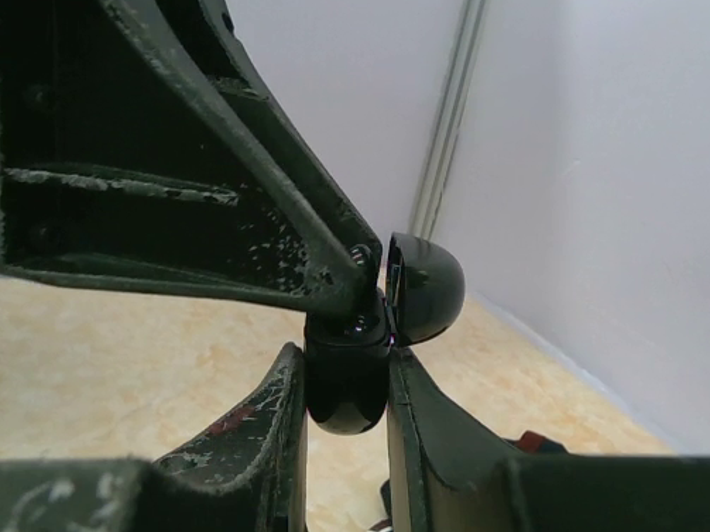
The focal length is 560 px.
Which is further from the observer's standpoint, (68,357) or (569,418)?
(569,418)

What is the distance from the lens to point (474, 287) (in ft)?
2.999

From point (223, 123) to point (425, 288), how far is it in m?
0.058

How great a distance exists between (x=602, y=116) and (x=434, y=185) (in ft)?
1.066

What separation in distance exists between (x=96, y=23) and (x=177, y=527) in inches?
4.22

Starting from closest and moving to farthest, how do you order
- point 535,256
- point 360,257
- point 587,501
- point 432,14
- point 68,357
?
point 587,501 < point 360,257 < point 68,357 < point 535,256 < point 432,14

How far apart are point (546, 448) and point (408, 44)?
0.643 meters

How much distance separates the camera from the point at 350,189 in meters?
0.918

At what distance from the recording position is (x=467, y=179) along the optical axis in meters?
0.921

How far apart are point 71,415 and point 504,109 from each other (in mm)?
703

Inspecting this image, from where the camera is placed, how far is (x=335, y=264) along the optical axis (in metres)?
0.129

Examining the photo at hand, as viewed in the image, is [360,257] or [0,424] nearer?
[360,257]

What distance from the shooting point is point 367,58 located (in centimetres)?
83.8

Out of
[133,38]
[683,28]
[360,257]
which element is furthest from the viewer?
[683,28]

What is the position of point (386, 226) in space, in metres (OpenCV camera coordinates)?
(0.055, -0.069, 0.981)

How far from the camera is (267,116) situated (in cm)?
14.4

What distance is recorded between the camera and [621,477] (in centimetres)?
3.3

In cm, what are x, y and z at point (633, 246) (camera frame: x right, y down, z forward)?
(34.0, -2.4, 66.4)

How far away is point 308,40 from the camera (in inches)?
30.91

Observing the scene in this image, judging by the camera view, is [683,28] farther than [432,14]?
No

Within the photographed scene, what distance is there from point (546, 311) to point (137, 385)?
54.7cm

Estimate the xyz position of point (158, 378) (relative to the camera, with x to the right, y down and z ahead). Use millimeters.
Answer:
(-193, 111, 545)

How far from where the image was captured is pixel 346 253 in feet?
0.428
